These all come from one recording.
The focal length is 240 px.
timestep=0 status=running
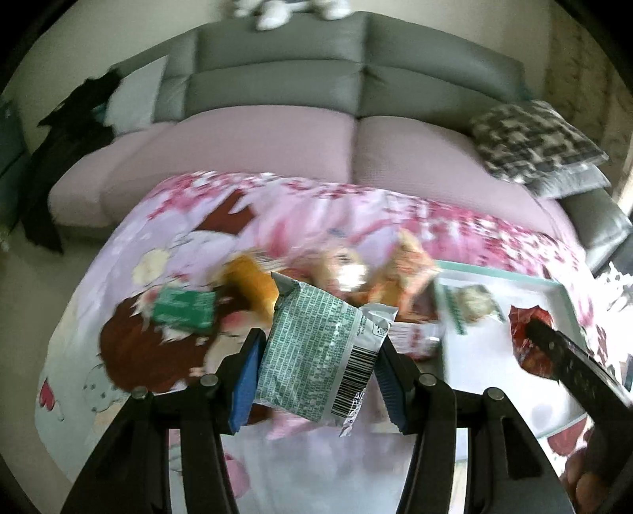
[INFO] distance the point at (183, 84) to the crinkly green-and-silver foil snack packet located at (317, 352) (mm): 1285
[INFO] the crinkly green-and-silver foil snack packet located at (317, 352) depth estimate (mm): 101
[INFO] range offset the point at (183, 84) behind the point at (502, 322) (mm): 510
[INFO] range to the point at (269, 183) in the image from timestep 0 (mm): 402
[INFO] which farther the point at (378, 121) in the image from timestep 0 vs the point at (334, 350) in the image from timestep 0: point at (378, 121) in the image from timestep 0
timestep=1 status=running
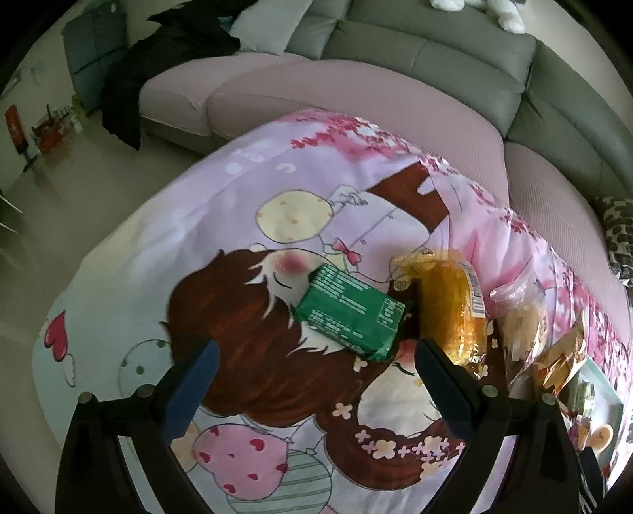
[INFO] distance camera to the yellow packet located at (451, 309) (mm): 145
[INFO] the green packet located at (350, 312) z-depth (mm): 158
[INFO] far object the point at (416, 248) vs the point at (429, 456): point at (416, 248)
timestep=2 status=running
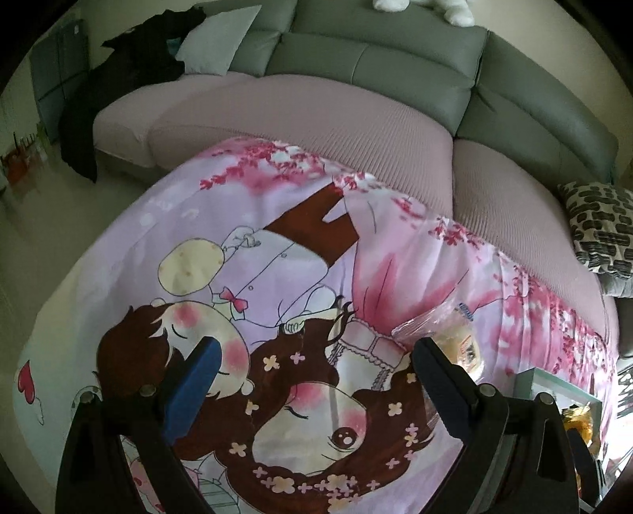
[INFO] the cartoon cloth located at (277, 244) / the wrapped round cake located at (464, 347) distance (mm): 189
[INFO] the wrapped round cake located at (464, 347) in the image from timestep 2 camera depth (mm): 159
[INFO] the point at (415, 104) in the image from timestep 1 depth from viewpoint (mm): 441
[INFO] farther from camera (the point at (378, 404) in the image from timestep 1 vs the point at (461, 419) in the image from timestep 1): point at (378, 404) in the image from timestep 1
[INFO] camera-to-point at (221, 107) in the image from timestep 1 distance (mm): 496
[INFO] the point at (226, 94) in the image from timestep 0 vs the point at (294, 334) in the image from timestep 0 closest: point at (294, 334) in the image from timestep 0
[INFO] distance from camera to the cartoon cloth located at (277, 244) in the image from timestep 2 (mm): 230
